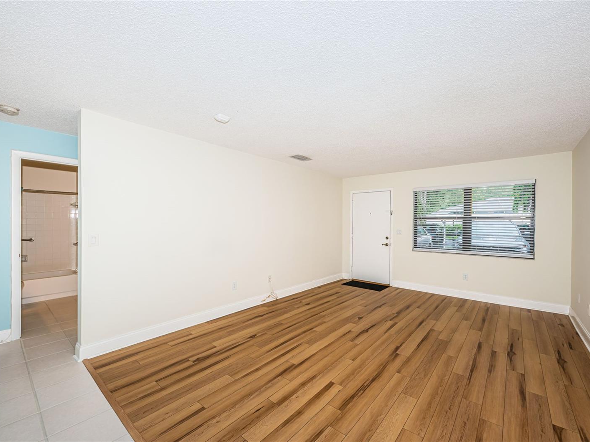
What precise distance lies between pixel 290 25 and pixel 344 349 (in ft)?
9.25

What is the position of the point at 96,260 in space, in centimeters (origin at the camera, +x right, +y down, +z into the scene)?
(-202, 40, 274)

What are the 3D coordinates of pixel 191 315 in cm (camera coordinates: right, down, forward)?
(-134, 124, 344)

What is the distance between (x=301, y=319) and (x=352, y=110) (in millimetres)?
2732

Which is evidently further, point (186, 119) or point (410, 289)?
point (410, 289)

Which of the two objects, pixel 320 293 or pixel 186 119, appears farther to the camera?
pixel 320 293

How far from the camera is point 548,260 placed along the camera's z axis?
148 inches

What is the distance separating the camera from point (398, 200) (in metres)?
5.27

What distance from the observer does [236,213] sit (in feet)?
13.1

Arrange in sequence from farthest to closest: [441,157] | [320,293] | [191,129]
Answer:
[320,293], [441,157], [191,129]

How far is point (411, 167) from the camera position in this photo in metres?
4.79

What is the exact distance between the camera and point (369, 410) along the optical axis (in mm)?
1799

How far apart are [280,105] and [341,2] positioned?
1.21m

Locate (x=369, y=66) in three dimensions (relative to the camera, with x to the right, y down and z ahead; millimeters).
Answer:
(530, -1082, 1761)

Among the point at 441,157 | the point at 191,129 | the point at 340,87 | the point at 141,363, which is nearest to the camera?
the point at 340,87

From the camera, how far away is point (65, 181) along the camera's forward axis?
5481 mm

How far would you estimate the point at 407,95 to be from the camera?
2137 mm

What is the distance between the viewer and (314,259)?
17.8 feet

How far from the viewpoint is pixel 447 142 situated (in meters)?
3.30

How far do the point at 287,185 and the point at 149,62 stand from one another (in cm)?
315

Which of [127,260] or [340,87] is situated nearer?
[340,87]

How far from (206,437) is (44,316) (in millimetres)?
3868

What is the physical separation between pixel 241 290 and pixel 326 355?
1865 millimetres
